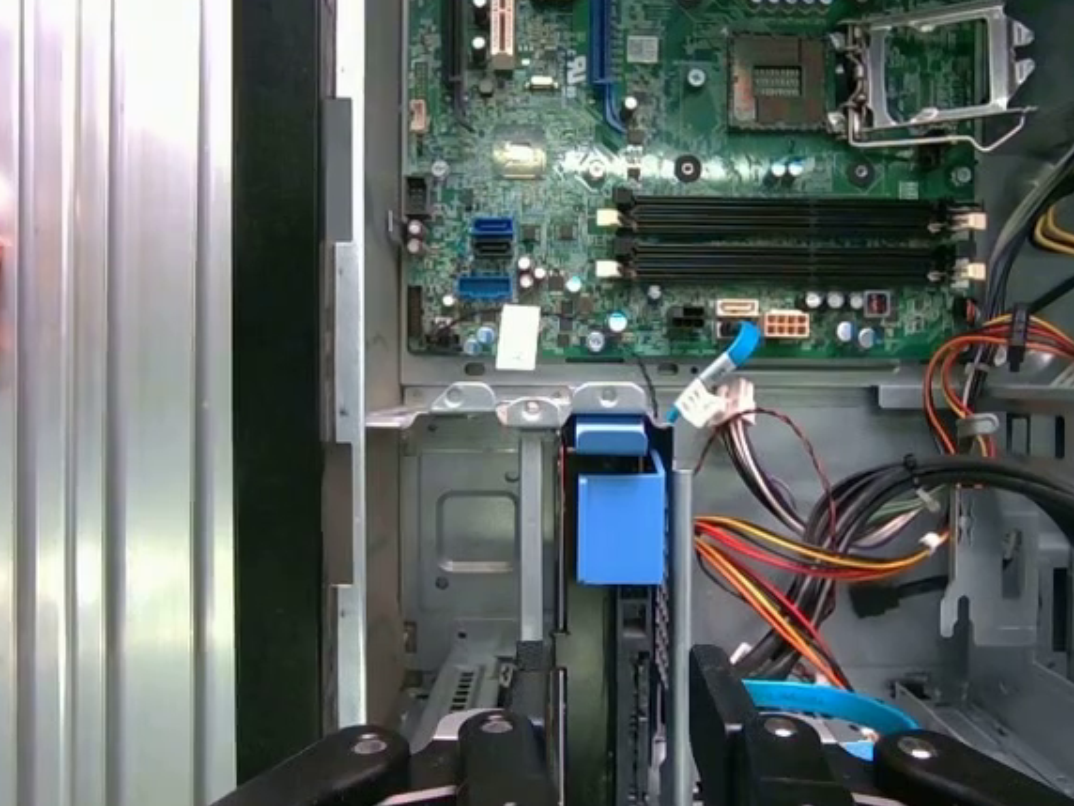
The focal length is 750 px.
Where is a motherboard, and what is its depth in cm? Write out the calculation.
Position in the image: (637, 160)
Edge pixels: (406, 144), (971, 144)
Size in pixels = 971 - 406 = 565 px
Physical size ≈ 24.1 cm
Distance from the camera = focal length × physical size / size in pixels = 750 × 24.1 / 565 = 32.0 cm
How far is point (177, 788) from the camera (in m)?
0.33
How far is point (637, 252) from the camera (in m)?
0.31
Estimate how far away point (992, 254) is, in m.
0.32
